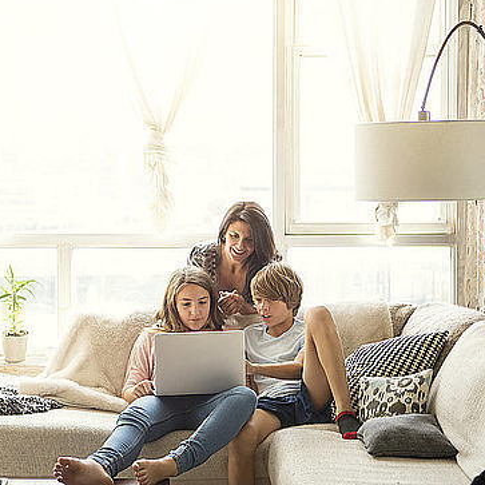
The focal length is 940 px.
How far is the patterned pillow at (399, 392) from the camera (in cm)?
345.3
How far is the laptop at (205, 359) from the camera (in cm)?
360.5
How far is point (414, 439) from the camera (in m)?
3.158
